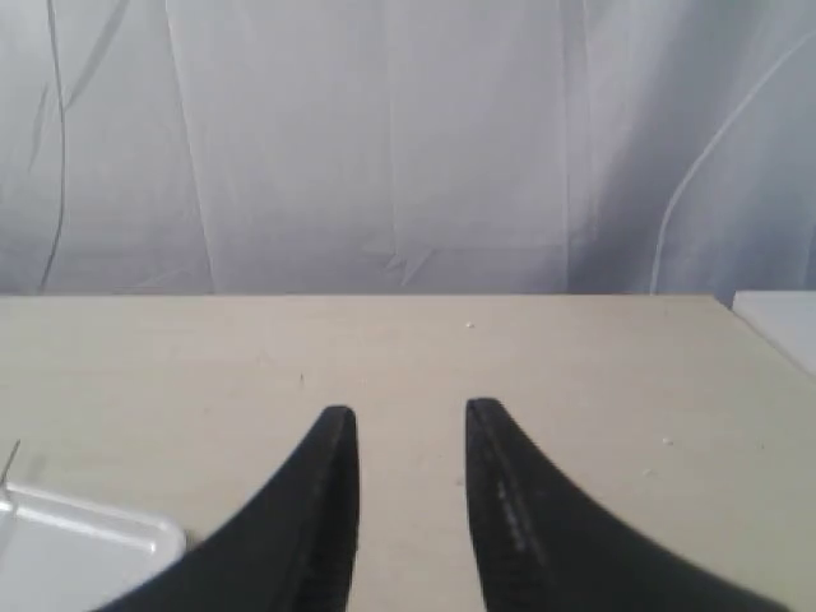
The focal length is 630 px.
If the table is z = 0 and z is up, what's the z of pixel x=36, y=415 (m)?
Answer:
0.000
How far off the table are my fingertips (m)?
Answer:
0.207
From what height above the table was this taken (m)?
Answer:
0.279
